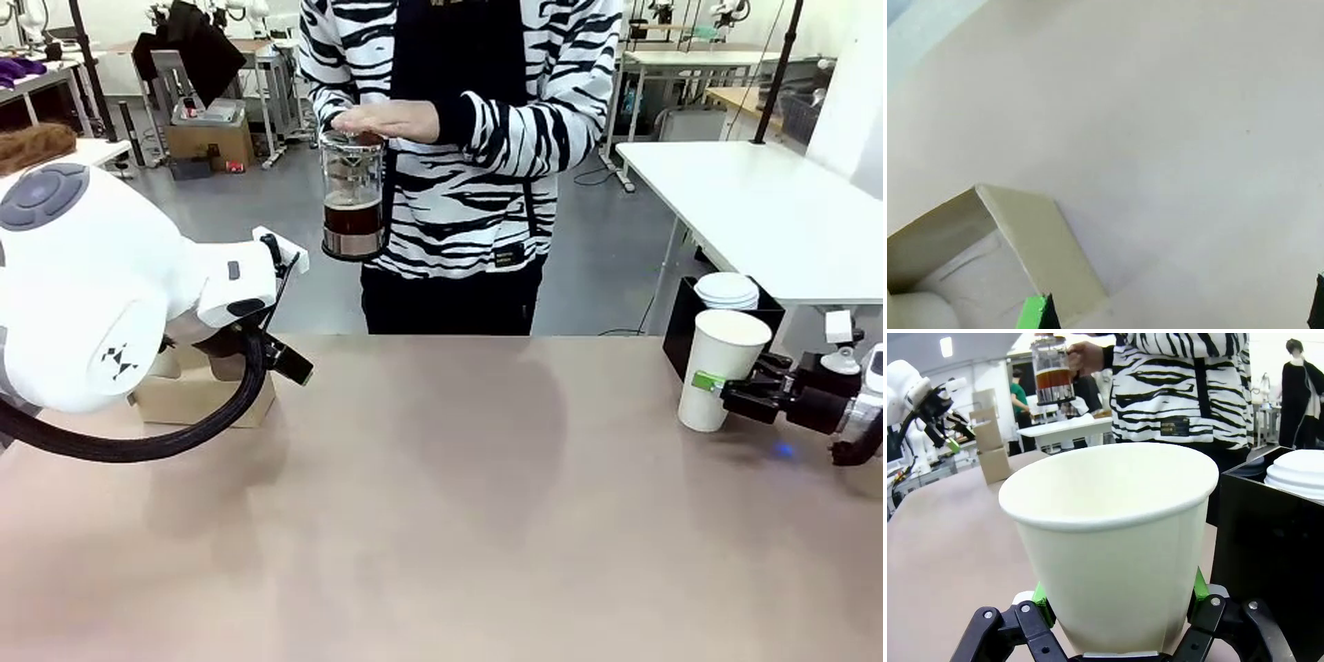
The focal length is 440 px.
Determine whether the carrier at <1033, 241> is located at a distance greater than 5 inches from the camera. (yes/no)

yes

Could you check which is nearer to the camera, the spot at <1048, 237> or the spot at <993, 79>? Reply in plain English.

The spot at <1048, 237> and the spot at <993, 79> differ in depth, and the closer of them is the spot at <1048, 237>.

Calculate the distance from the carrier at <1033, 241> to the spot at <948, 292>. Measure in inches. Reply in plain English.

The distance separating the carrier at <1033, 241> and the spot at <948, 292> is roughly 5.3 inches.

Could you estimate how far the spot at <948, 292> is from the camera (inches)? Reply in plain English.

The distance from the camera to the spot at <948, 292> is 12.8 inches.

Straight-line distance, the spot at <921, 116> to the spot at <1048, 237> (inches)? Reply in plain English.

The spot at <1048, 237> lies at a distance from the spot at <921, 116> of about 7.1 inches.

Give me the range from the camera to the spot at <1073, 199>. Measure in inches. Reply in plain English.

The depth of the spot at <1073, 199> is 12.1 inches.

